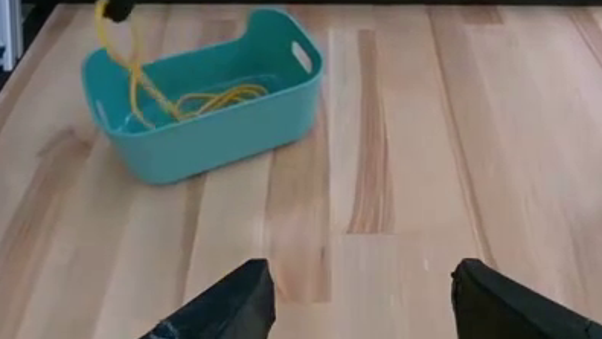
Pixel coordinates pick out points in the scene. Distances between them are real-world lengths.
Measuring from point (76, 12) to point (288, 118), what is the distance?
0.968 ft

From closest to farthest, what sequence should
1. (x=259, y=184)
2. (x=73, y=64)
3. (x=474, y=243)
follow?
(x=474, y=243) → (x=259, y=184) → (x=73, y=64)

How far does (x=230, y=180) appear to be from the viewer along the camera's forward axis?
13.84 inches

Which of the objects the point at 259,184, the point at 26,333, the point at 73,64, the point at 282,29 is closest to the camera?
the point at 26,333

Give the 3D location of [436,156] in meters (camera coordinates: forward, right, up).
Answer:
(0.362, 0.100, 0.009)

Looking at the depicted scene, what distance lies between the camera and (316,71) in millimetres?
353

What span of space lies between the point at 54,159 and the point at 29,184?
25 mm

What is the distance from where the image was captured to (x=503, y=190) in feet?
1.109

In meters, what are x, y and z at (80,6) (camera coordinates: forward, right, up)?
(0.517, -0.221, 0.162)

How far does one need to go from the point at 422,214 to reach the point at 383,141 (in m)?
0.072

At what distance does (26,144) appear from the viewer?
383 millimetres

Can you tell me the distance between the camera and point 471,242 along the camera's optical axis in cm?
31.0

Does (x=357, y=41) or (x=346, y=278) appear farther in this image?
(x=357, y=41)

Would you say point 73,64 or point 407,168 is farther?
point 73,64

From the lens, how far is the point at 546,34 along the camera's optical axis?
465mm

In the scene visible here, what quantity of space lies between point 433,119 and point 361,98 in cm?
6.1

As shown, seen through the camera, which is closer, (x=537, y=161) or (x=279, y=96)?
(x=279, y=96)

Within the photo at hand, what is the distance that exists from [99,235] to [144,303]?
0.062 m

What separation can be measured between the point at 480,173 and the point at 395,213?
2.90 inches

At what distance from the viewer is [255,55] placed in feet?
1.346

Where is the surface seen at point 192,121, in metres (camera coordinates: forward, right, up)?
(0.307, -0.065, 0.029)

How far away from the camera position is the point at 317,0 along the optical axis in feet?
1.661

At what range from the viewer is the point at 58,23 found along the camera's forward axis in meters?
0.497
